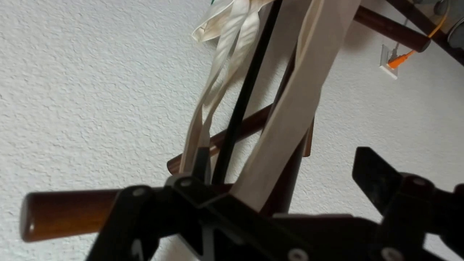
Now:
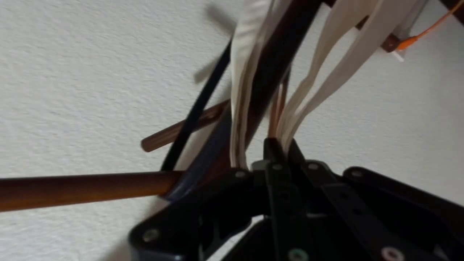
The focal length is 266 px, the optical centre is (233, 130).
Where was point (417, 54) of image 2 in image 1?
[407, 72]
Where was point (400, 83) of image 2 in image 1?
[399, 99]
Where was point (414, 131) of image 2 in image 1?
[421, 144]
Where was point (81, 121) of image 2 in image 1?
[87, 153]
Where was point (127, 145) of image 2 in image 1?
[140, 177]
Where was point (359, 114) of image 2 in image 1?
[368, 131]
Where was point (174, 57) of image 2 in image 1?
[182, 82]
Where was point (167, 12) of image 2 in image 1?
[171, 38]
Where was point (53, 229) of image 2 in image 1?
out of view
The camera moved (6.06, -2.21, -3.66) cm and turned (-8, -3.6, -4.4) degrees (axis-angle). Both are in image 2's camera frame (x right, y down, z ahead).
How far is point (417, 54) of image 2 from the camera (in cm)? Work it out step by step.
In image 1: (407, 72)
Lens distortion: small
Without the rotation = (407, 72) rotated by (8, 3.6, 4.4) degrees = (445, 44)
Parallax in x = 445 - 417 = 28 px
Pixels from centre = 445 - 233 = 212 px
Depth = (focal length * move right - pixels from centre * move ahead) / parallax = (266 * 6.06 - 212 * (-3.66)) / 28 = (1611.96 - (-775.92)) / 28 = 2387.88 / 28 = 85.3 cm
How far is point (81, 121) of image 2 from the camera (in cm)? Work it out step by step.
In image 1: (87, 153)
Lens distortion: small
Without the rotation = (87, 153) rotated by (8, 3.6, 4.4) degrees = (108, 105)
Parallax in x = 108 - 81 = 27 px
Pixels from centre = 108 - 233 = -125 px
Depth = (focal length * move right - pixels from centre * move ahead) / parallax = (266 * 6.06 - (-125) * (-3.66)) / 27 = (1611.96 - 457.5) / 27 = 1154.46 / 27 = 42.8 cm
